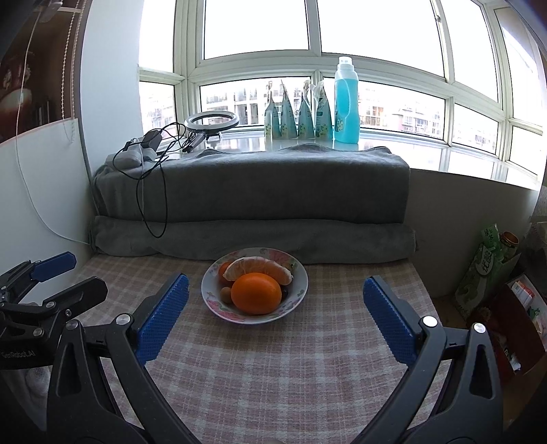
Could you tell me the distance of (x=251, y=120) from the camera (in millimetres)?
1107

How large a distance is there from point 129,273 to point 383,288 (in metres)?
0.50

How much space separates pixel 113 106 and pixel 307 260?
2.498ft

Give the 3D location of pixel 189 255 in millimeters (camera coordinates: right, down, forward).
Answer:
(-188, 88, 436)

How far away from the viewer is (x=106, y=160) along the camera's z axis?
0.45 m

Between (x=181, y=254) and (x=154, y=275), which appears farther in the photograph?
(x=181, y=254)

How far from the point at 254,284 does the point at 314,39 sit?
1.18 meters

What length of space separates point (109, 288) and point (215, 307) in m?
0.28

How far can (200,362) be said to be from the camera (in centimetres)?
22.9

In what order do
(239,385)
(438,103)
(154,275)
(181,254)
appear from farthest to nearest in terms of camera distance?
(438,103), (181,254), (154,275), (239,385)

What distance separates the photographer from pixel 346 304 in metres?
0.32

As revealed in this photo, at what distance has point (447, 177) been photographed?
36.0 cm

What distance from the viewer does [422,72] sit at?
2.629ft

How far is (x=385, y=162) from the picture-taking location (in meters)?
0.37

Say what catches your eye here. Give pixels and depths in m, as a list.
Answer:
- checked desk [274, 376]: 0.214 m
- floral bowl [218, 307]: 0.297 m
- peeled segment [263, 268]: 0.336 m
- large orange [255, 293]: 0.281 m

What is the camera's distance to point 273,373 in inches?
8.59

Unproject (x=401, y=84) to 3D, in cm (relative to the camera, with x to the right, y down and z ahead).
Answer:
(71.9, -74.7, 86.1)

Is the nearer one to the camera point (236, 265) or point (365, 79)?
point (236, 265)
